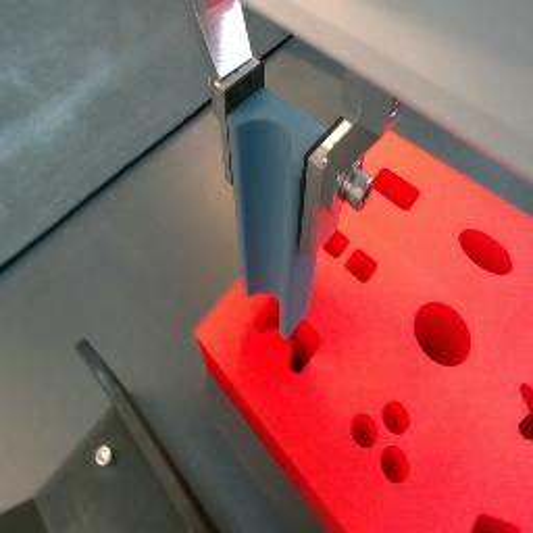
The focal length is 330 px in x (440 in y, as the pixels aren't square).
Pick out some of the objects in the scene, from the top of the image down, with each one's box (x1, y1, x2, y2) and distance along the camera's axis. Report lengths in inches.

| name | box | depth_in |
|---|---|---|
| red block with holes | [196, 133, 533, 533] | 7.5 |
| black metal bracket | [0, 341, 217, 533] | 8.5 |

